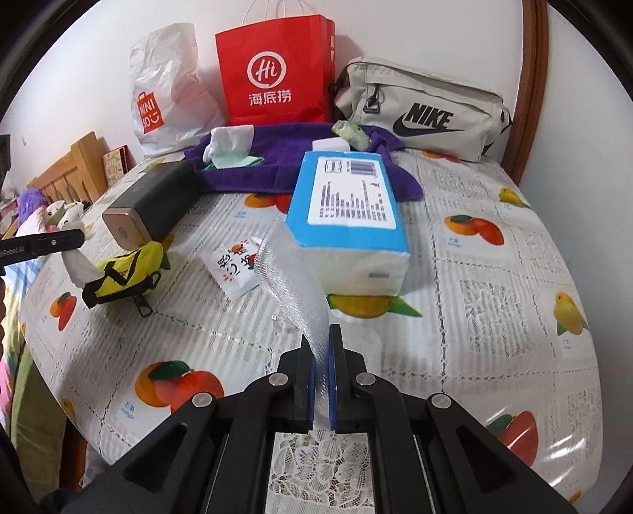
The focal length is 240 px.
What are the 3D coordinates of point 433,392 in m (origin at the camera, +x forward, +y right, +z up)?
(0.140, 0.077, -0.085)

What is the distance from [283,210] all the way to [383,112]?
0.29 metres

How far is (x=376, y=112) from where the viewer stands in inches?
15.04

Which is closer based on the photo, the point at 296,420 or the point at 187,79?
the point at 296,420

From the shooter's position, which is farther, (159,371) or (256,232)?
(256,232)

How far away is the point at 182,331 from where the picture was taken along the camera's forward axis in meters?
0.17

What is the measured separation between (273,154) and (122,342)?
36.5 cm

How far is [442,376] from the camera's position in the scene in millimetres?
147

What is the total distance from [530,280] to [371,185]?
0.21 metres

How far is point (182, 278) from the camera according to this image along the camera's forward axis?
0.21 meters

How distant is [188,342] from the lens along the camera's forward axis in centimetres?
16.9

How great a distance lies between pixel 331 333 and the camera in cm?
11.0

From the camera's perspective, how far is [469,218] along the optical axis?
0.877ft

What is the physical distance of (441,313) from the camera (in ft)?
0.60

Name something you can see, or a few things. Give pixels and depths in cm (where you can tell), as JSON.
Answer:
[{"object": "small white snack packet", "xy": [237, 269], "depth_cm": 21.1}, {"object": "wooden headboard", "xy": [67, 169]}, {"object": "clear bubble-wrap sheet", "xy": [292, 280]}, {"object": "blue tissue pack", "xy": [346, 206], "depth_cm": 18.3}, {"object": "grey Nike pouch", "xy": [423, 106], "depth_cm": 35.0}, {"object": "toy", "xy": [126, 269], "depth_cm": 17.1}]

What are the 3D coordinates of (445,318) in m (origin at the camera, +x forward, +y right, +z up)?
(0.179, 0.101, -0.041)

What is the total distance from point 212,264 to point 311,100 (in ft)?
1.27

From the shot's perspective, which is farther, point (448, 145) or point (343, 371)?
point (448, 145)
